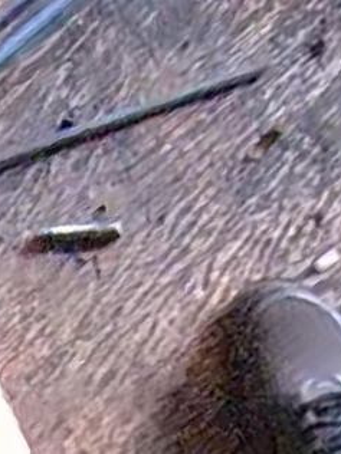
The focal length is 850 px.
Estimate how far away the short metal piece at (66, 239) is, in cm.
66.2
